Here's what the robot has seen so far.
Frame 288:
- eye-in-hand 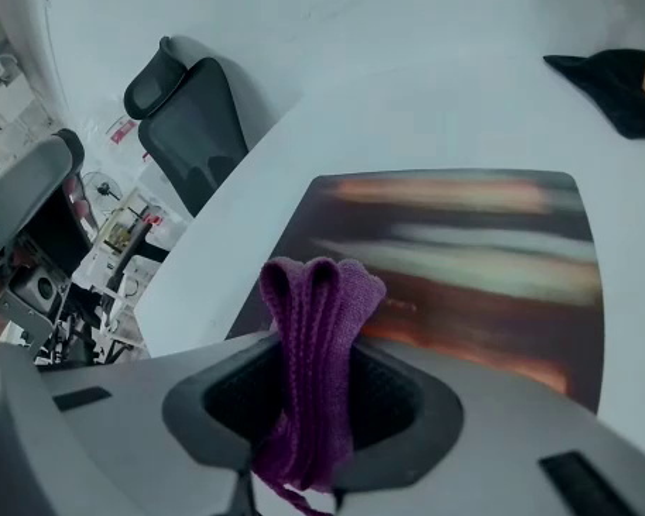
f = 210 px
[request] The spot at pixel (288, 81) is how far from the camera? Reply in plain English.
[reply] Approximately 43.0 centimeters.
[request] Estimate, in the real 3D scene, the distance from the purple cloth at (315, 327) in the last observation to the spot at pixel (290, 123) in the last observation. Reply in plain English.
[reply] 42.6 centimeters
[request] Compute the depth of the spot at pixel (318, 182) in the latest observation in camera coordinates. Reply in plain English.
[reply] Around 22.1 centimeters.
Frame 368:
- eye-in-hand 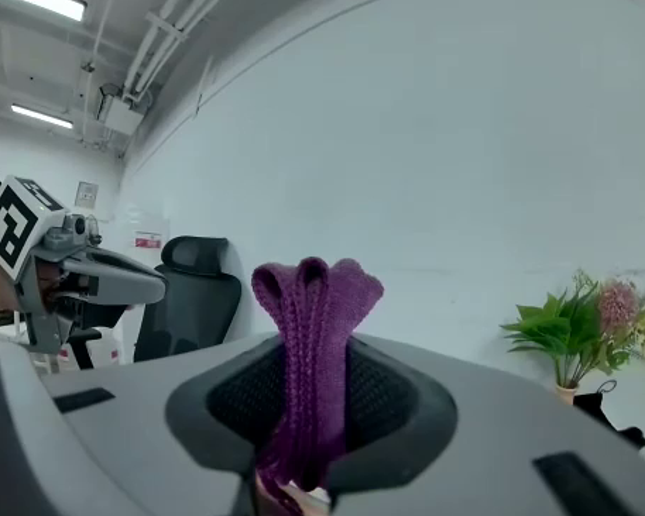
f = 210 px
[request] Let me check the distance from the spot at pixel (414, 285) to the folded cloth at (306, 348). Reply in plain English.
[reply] It's about 43.6 centimeters.
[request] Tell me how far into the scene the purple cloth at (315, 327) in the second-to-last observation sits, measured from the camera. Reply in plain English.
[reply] Its depth is about 9.1 centimeters.
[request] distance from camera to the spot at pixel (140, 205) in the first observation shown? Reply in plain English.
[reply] About 311.2 centimeters.
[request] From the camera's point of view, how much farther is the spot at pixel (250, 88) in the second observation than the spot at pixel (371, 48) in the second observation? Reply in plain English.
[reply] Around 35.3 centimeters, I think.
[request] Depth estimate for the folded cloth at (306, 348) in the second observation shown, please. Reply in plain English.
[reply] It's 9.3 centimeters away.
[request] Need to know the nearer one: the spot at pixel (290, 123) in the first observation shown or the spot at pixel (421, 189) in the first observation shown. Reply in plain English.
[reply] I'd say the spot at pixel (421, 189) in the first observation shown.
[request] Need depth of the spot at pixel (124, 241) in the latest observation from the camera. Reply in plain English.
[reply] Depth: 114.0 centimeters.
